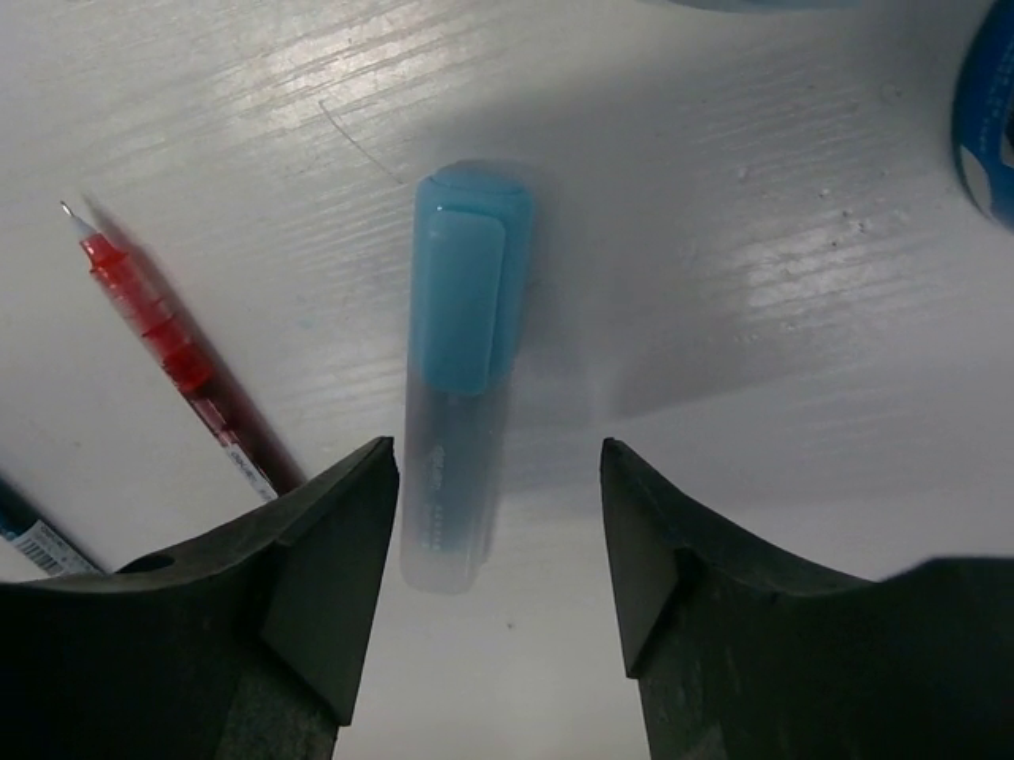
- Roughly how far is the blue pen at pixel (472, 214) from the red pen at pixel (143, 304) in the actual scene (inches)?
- 3.3 inches
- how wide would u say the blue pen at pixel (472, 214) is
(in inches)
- 0.9 inches
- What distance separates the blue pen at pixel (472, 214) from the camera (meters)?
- 0.123 meters
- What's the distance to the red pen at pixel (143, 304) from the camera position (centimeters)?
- 14.4 centimeters
